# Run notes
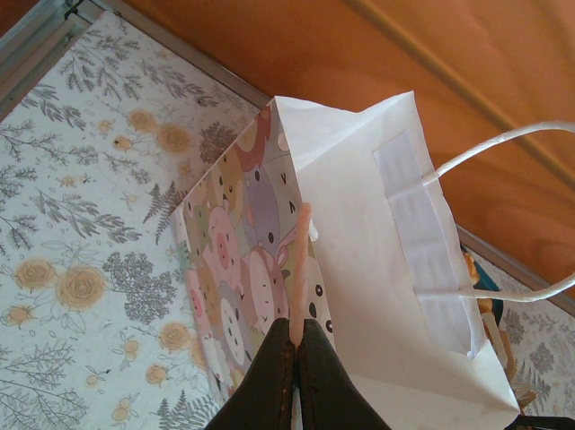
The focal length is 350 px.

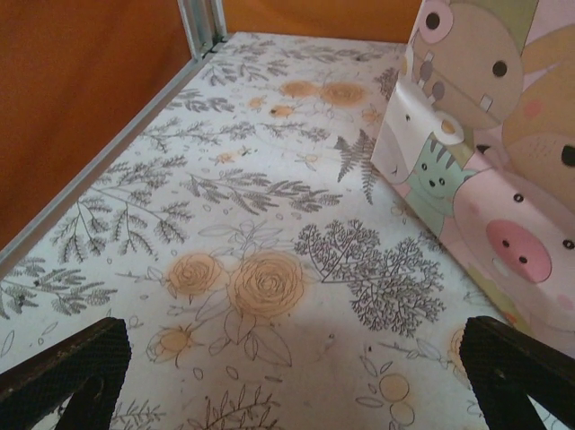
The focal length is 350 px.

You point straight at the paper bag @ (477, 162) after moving 7.8 cm to the right and 2.6 cm up.
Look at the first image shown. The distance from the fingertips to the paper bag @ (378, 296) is 19.5 cm.
